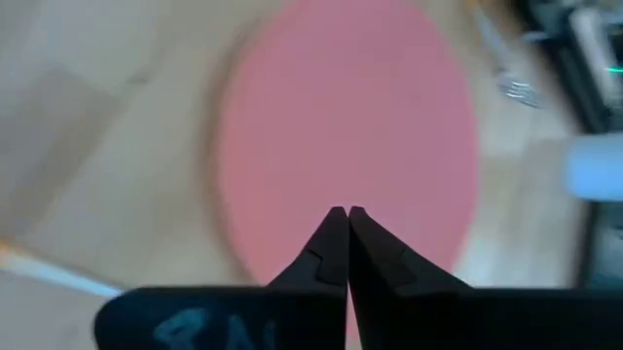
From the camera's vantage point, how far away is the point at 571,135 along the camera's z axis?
479mm

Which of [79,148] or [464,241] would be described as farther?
[464,241]

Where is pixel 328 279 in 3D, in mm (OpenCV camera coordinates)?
(4, 20, 61)

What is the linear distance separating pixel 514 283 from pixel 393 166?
0.260 meters

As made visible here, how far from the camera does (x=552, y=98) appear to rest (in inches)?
17.29

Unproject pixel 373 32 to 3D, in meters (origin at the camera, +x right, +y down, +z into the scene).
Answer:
(0.050, -0.113, 0.247)

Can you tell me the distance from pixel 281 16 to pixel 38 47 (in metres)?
0.129

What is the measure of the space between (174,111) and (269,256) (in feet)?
0.334

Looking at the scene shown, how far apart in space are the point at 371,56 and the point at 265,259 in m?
0.171

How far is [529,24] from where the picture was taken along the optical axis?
384mm

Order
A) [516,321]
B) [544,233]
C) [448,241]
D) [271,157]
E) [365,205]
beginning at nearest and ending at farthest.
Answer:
[516,321] < [271,157] < [365,205] < [448,241] < [544,233]

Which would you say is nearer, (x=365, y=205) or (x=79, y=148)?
(x=79, y=148)

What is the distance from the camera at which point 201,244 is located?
17.5 centimetres

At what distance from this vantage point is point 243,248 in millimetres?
189

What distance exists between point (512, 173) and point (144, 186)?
394mm

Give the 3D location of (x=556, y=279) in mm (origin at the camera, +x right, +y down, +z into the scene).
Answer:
(360, 150, 454)

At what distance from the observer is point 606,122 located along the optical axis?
49.7 centimetres

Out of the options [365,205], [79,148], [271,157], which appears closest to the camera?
[79,148]

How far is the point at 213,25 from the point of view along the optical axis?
178 mm

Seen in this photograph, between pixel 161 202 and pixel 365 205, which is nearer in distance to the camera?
pixel 161 202

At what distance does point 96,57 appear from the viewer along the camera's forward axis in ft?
0.485

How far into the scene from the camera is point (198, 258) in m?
0.174

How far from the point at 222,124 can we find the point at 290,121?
0.046 m
